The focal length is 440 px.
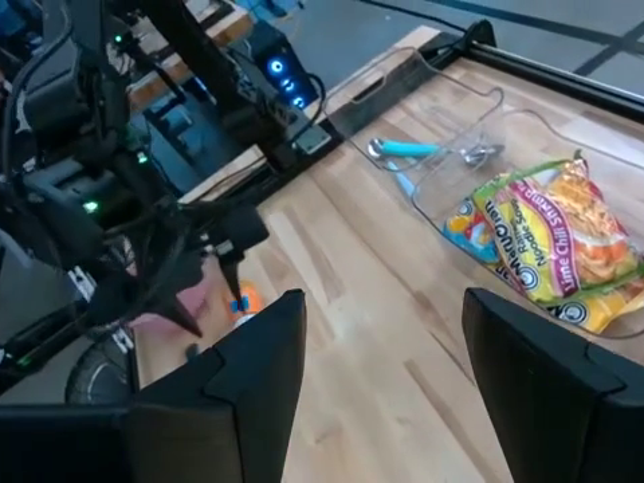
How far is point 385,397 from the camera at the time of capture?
1.466ft

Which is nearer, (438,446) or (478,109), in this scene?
(438,446)

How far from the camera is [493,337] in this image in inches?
3.71

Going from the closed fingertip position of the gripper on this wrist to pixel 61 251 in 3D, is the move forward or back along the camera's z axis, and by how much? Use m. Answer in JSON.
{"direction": "forward", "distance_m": 0.241}

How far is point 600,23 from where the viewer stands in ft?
6.42

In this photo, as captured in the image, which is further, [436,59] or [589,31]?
[589,31]

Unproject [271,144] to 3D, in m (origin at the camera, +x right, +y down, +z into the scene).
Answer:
(-0.081, -0.161, 0.731)

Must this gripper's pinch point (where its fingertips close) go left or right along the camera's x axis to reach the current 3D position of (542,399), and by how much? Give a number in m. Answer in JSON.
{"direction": "right", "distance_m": 0.021}

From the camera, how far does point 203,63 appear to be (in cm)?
60.5

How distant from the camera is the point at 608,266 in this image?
34.6cm

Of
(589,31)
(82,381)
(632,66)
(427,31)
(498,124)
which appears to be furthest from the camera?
(589,31)

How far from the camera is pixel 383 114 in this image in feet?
2.51

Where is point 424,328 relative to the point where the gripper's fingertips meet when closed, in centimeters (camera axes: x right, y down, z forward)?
(9.5, 7.7, 36.6)

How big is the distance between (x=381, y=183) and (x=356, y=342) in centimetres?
25.8

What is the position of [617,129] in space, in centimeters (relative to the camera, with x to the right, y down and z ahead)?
(36.6, -13.9, 51.1)

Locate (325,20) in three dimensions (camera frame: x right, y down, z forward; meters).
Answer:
(0.033, -1.780, 3.510)

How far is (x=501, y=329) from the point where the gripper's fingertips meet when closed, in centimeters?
2.7

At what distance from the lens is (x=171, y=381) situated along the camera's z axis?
0.07 meters

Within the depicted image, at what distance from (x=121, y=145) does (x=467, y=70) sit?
583 millimetres

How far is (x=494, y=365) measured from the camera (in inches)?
3.71

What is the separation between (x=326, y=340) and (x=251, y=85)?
1.325 feet

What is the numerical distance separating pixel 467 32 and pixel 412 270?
18.66 inches

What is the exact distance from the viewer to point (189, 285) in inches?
15.78

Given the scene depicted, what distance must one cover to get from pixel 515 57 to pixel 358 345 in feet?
1.72

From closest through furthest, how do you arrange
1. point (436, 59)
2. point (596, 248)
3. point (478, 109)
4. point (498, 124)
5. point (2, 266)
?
point (596, 248), point (498, 124), point (478, 109), point (436, 59), point (2, 266)

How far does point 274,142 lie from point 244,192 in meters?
0.11
